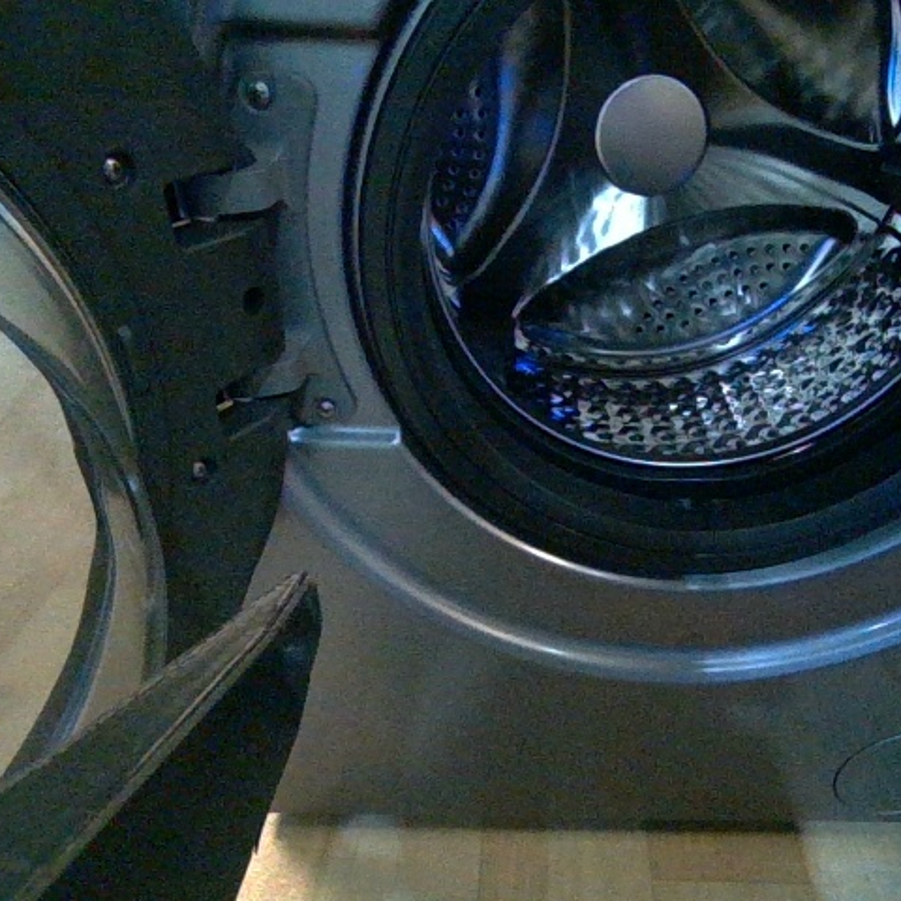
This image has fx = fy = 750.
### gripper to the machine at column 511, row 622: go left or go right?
Easy: left.

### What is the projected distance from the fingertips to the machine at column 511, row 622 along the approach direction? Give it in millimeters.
Close to 271 mm.

